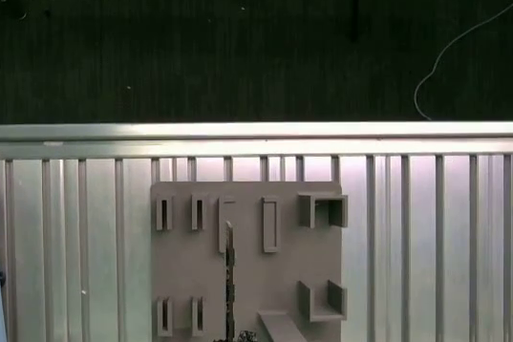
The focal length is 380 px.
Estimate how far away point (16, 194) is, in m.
0.406
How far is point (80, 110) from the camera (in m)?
1.220
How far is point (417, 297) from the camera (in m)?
0.424
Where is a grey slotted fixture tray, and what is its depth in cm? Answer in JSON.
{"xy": [290, 297], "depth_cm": 41.0}
